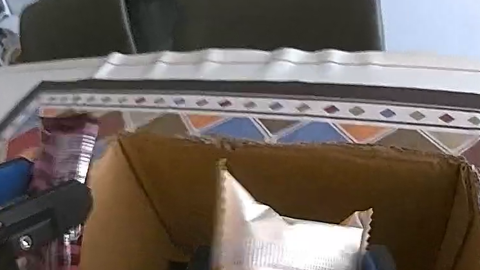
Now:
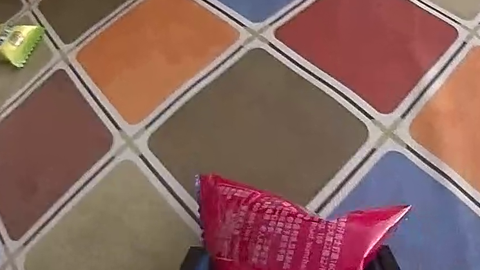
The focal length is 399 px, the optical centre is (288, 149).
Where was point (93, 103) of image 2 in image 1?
out of view
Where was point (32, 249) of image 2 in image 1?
out of view
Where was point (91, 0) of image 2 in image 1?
out of view
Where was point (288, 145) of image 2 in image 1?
out of view
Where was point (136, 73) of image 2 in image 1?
out of view
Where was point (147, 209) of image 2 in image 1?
out of view
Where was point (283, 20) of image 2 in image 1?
out of view
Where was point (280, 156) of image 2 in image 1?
out of view
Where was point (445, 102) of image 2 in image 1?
out of view
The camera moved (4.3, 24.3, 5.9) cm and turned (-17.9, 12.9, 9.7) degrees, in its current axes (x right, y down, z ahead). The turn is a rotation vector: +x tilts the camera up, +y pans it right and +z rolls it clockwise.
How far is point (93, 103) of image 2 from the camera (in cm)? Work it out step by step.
Same point in image 1: out of view, so can't triangulate
Estimated depth ~ 16.8 cm
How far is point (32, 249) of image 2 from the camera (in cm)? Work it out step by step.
Same point in image 1: out of view, so can't triangulate
Estimated depth ~ 13.6 cm
